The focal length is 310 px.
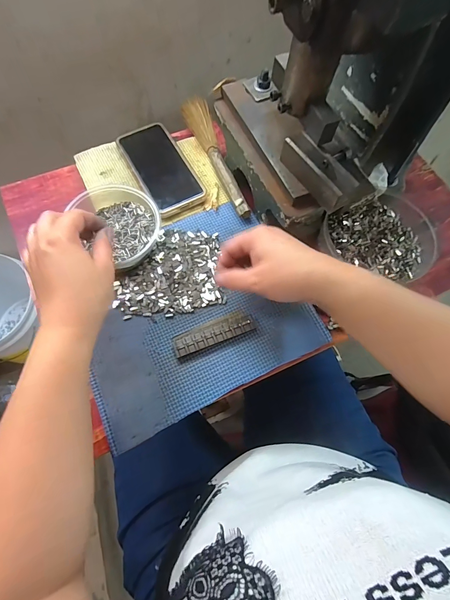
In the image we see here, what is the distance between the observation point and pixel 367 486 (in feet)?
0.737

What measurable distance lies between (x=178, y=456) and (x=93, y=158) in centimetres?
45.8

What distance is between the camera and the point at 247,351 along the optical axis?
36.4cm

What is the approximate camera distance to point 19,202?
0.444m

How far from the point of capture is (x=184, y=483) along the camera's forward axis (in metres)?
0.429

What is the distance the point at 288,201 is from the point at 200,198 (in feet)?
0.426

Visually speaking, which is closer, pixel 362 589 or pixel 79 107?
pixel 362 589

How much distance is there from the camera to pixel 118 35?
1.648 ft

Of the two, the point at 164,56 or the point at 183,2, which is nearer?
the point at 183,2

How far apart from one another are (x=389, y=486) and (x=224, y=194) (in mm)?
387

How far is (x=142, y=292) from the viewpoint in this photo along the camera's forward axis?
1.225 feet

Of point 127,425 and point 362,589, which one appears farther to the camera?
point 127,425

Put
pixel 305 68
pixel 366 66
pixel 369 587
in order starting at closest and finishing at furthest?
pixel 369 587 → pixel 305 68 → pixel 366 66

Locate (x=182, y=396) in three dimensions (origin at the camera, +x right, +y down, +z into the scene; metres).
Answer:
(-0.048, 0.107, 0.336)

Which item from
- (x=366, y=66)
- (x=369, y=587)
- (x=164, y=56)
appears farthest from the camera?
(x=164, y=56)

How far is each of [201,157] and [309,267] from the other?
0.962 feet

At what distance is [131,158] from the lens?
0.456m

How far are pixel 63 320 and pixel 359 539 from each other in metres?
0.263

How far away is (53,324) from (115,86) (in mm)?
501

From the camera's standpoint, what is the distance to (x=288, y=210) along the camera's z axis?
36.6 centimetres

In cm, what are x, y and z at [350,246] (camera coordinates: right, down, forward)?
(16.2, -6.8, 41.7)

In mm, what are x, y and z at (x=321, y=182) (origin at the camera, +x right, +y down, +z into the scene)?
(99, -121, 336)

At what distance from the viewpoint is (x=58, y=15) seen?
0.473 m
